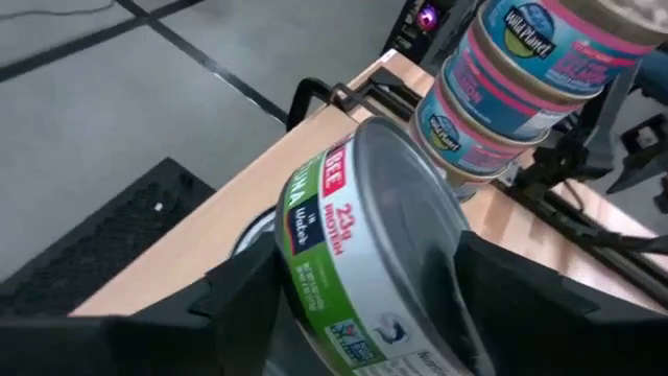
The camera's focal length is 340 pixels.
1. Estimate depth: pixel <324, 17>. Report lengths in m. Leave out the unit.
2.26
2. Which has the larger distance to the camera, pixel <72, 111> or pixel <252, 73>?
pixel <252, 73>
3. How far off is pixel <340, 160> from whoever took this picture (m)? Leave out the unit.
0.09
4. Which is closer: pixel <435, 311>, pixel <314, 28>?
pixel <435, 311>
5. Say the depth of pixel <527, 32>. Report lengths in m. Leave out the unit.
0.17
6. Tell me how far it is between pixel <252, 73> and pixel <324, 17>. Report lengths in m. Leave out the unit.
0.81
